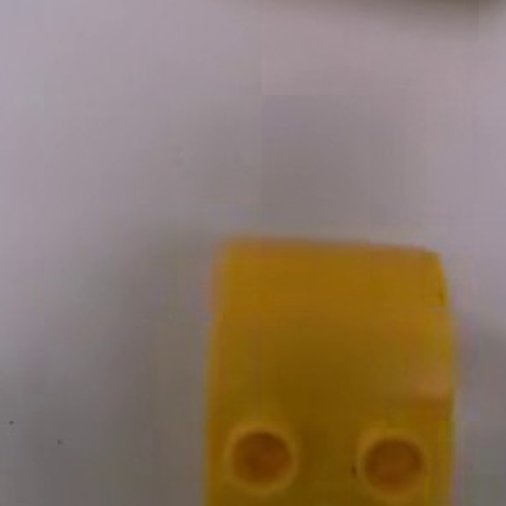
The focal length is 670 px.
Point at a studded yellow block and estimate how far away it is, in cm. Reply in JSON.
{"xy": [331, 408], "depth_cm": 8.1}
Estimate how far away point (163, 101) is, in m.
0.104
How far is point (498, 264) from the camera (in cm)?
10.3
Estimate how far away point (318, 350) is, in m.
0.083
